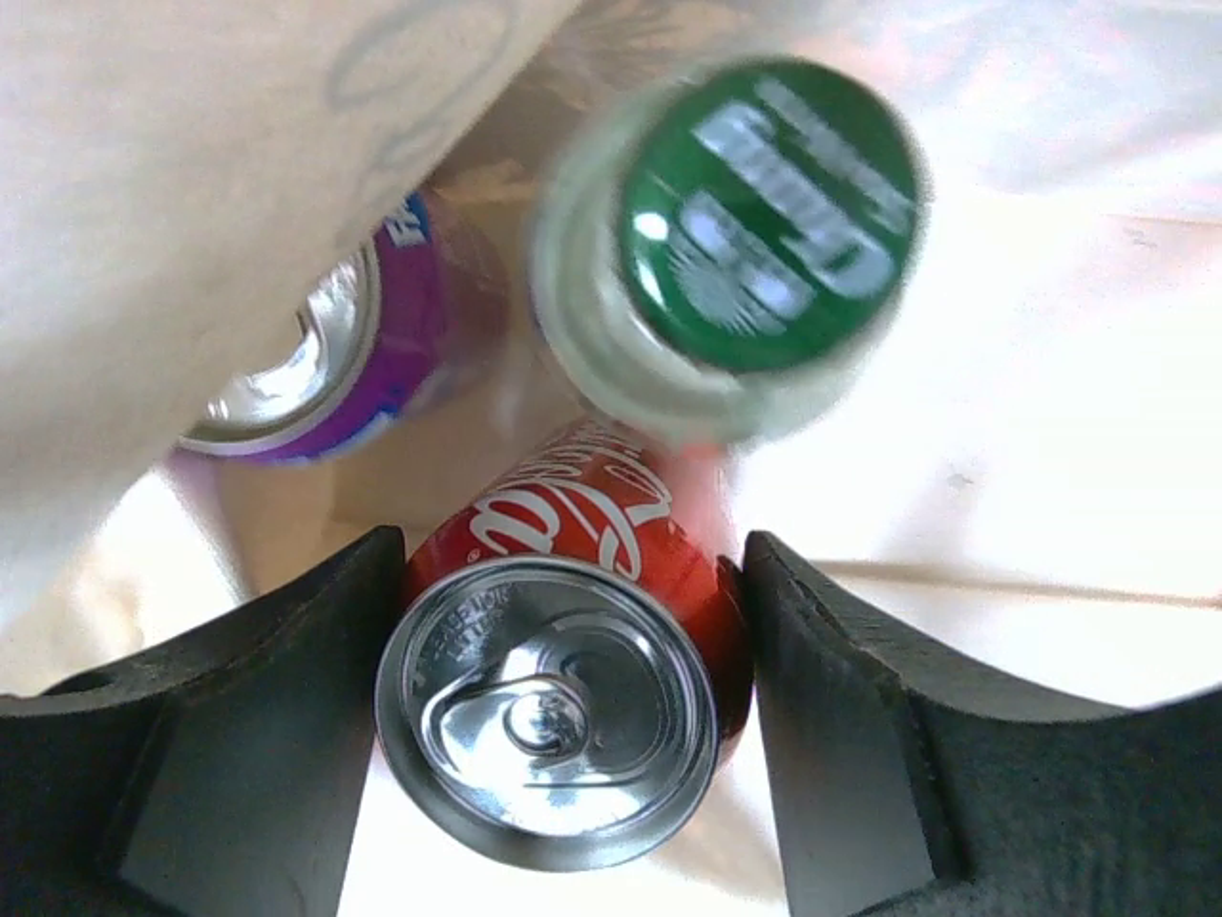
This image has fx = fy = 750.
The side of the image the green cap at 770,209 must move toward to reach the purple can at 405,323 is the left.
The horizontal direction the beverage at 566,673 must move in the image to reach the green cap at 770,209 is right.
Looking at the image, the beverage at 566,673 is positioned relative to the green cap at 770,209 in this vertical direction: down.
